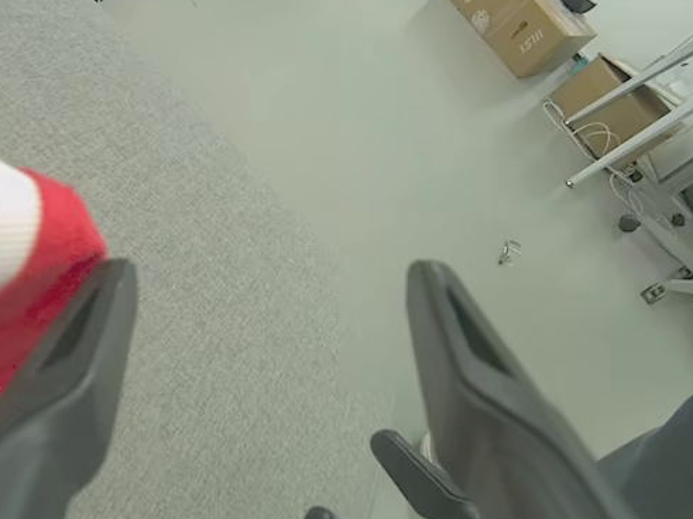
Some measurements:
> Let me know whether the spot at pixel (146, 213) is farther from the camera than 50 cm. (Y/N)
N
> Depth of the spot at pixel (388, 354) from the viewer? Measure in centimetres. Reply in plain English.
I'd say 46.2 cm.
> How far away from the viewer does the spot at pixel (645, 20) sit? Measure in centimetres. Reply in plain English.
Looks like 365.3 cm.
> What depth would a depth sensor at the camera report for the spot at pixel (167, 343)? Measure in centimetres. Reply in plain English.
Close to 30.6 cm.
> distance camera the spot at pixel (617, 195)
Measure in centimetres. Reply in plain English.
Close to 313.3 cm.
> How far back from the lens is the spot at pixel (652, 325)? Measure in centimetres. Reply in plain English.
Somewhere near 247.8 cm.
> Please tell me the depth of the spot at pixel (112, 351) as seen from the camera. Measure in centimetres. Reply in plain English.
The spot at pixel (112, 351) sits about 8.7 cm away.
> What's the distance between the spot at pixel (617, 195) and the spot at pixel (388, 354)? Measure in centimetres. Reply in plain English.
They're about 291.9 cm apart.
